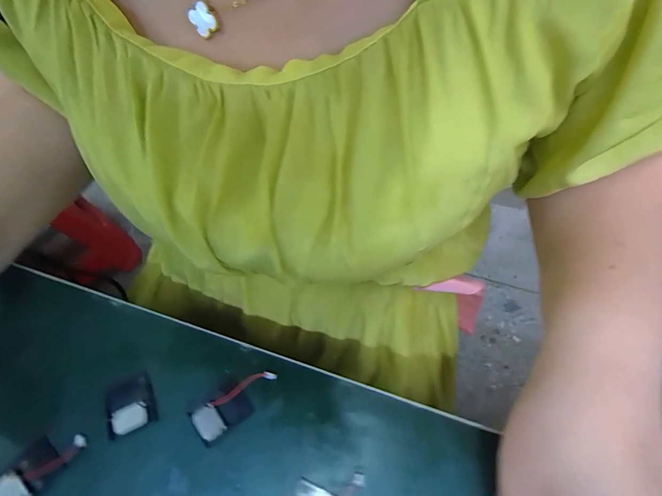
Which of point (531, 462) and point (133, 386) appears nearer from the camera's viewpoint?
point (531, 462)

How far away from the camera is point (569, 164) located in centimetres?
15.9

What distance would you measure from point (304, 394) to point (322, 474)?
0.04 metres

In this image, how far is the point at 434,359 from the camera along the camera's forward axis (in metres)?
0.34

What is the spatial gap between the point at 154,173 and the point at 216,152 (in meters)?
0.04

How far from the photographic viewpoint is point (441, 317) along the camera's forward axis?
35.0cm

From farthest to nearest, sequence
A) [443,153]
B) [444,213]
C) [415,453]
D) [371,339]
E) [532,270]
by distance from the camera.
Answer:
[532,270]
[371,339]
[415,453]
[444,213]
[443,153]

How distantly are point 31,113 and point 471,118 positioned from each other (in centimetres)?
35.9

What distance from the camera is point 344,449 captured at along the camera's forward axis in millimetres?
188

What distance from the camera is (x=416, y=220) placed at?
16.1cm

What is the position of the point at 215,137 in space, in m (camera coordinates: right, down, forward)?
(-0.053, -0.050, 0.149)

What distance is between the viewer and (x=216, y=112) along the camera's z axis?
14.6 centimetres

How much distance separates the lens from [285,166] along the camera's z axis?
14.4cm

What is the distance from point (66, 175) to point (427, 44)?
0.32m

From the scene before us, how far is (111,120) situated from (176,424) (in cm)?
16.7

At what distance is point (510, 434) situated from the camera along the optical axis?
161mm

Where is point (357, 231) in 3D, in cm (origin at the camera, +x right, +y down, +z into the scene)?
(1.3, -0.8, 15.9)

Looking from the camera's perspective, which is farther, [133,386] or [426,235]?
[133,386]

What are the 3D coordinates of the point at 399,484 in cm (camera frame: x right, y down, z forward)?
(3.8, 13.1, 18.1)

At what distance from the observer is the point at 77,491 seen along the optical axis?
0.18 m

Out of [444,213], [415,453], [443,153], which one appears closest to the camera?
[443,153]

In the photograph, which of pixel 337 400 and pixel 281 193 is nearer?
pixel 281 193

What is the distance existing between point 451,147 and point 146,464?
9.05 inches
